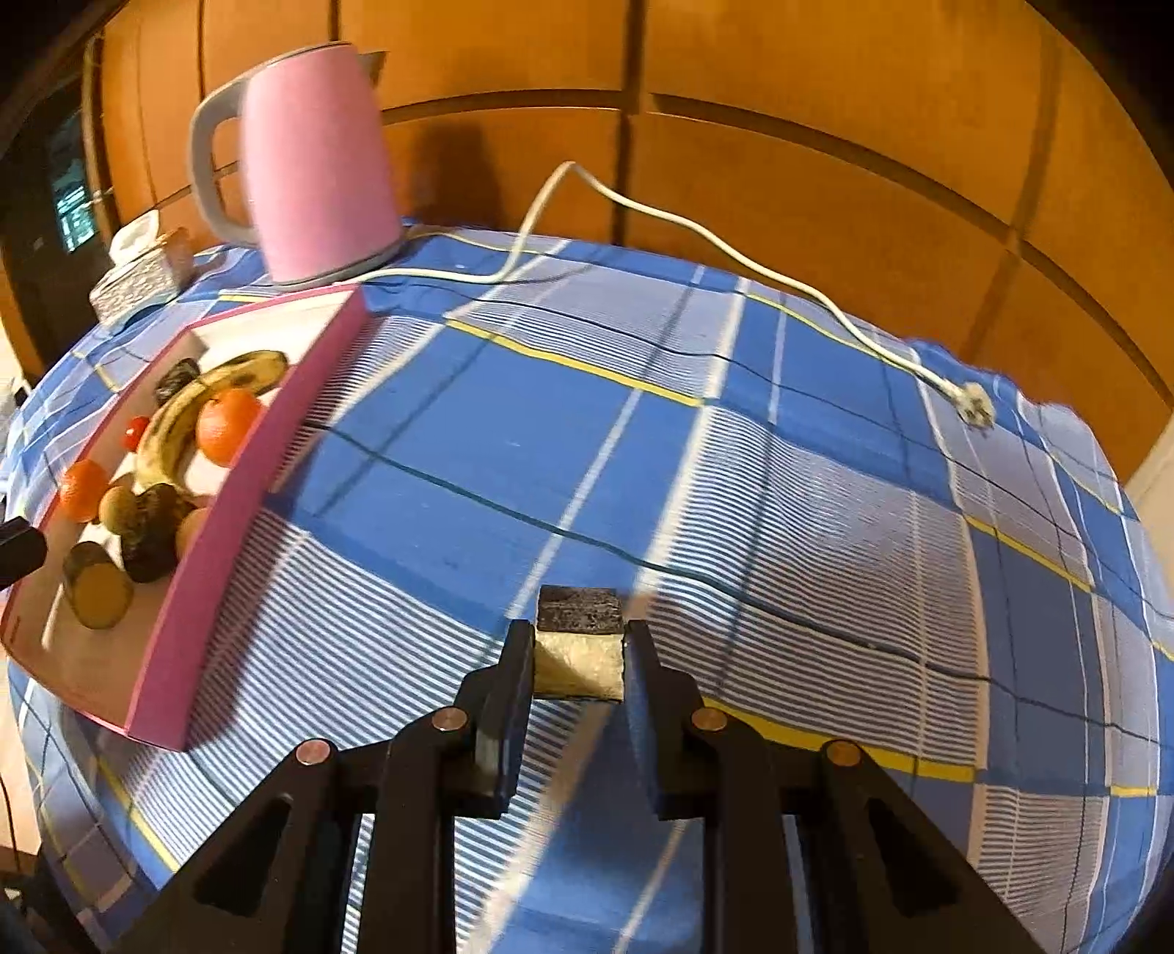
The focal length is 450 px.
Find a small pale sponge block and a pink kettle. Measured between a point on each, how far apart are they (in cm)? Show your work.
Small pale sponge block: at (577, 621), depth ≈ 12.1 cm
Pink kettle: at (315, 166), depth ≈ 23.8 cm
Gap across the image ≈ 37.7 cm
Depth gap = 23.8 − 12.1 = 11.7 cm
Distance = √(gap across the image² + depth gap²) = √(37.7² + 11.7²) = 39.5 cm
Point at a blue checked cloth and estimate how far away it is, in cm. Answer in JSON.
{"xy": [915, 584], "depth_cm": 16.8}
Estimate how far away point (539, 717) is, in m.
0.132
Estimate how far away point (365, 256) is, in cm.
32.0
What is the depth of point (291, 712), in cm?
12.0
